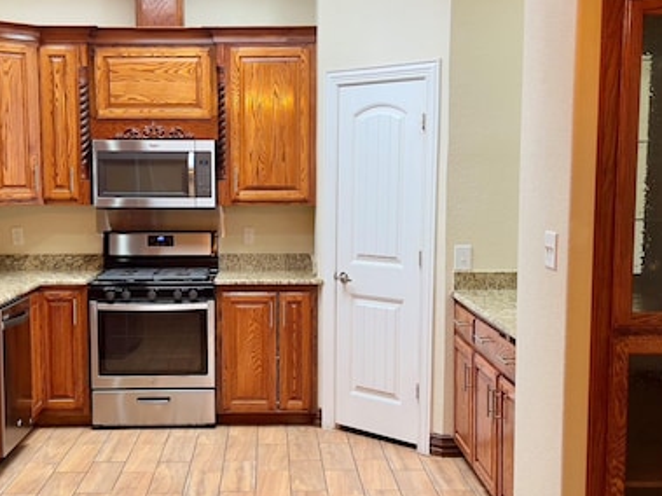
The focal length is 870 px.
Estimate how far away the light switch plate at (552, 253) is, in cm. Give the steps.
Edge pixels: (551, 230), (551, 270)
Actual size ≈ 12.3 cm
Apparent size = 270 - 230 = 40 px
Depth = focal length * actual size / apparent size = 870 * 12.3 / 40 = 267.5 cm
